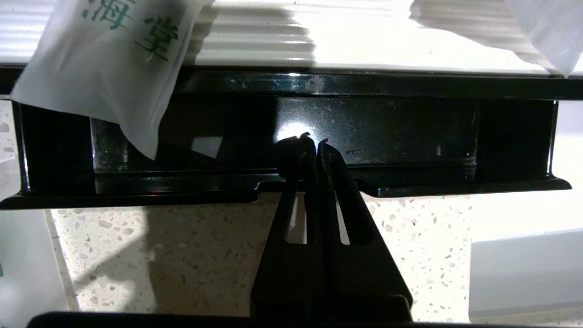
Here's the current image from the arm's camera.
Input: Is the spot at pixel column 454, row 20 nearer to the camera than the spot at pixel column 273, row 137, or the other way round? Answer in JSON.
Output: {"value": "spot at pixel column 454, row 20"}
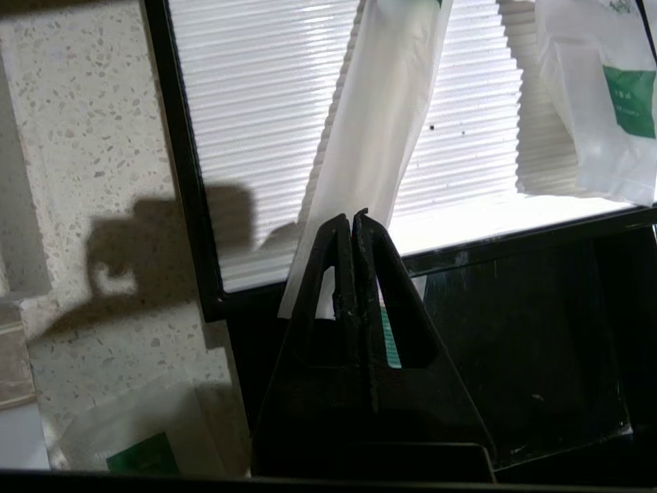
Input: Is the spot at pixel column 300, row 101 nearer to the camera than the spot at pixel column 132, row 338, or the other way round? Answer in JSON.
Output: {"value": "spot at pixel column 300, row 101"}
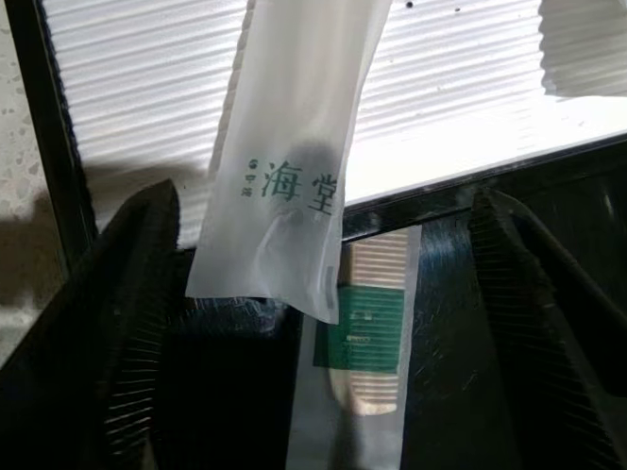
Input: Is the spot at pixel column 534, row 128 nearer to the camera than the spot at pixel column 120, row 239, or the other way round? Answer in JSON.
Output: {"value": "spot at pixel column 120, row 239"}
